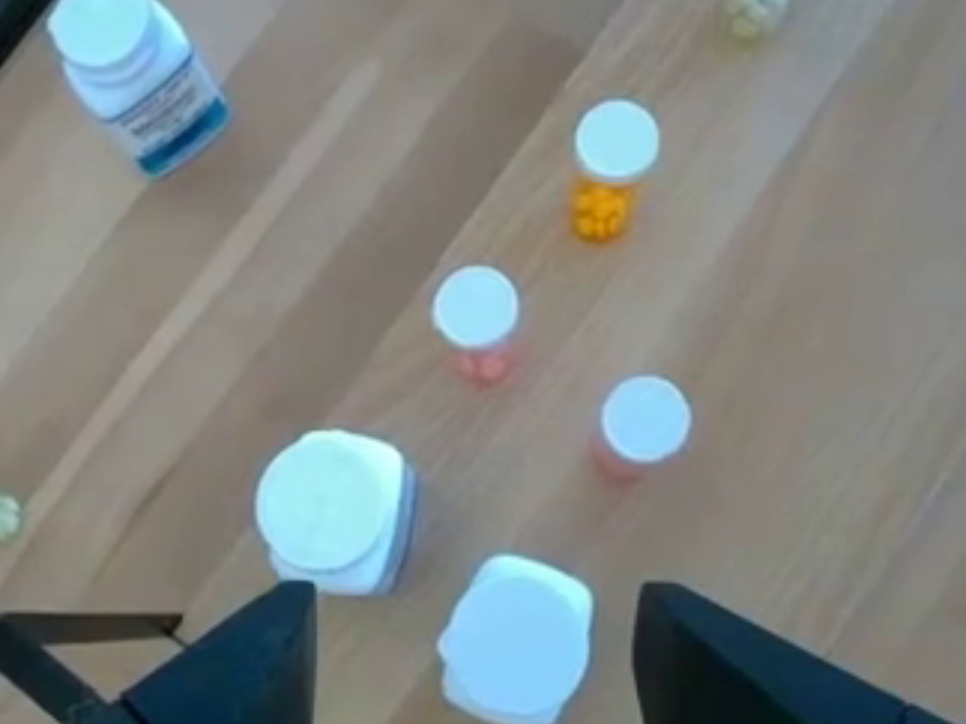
| grip width for the white cap at pixel (617, 136) | 27 mm. |
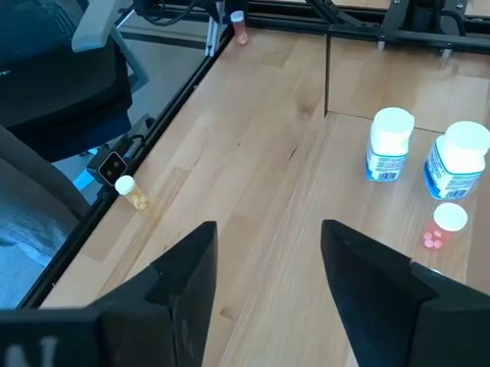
| grip width for the small pink bottle at pixel (449, 220) | 25 mm. |
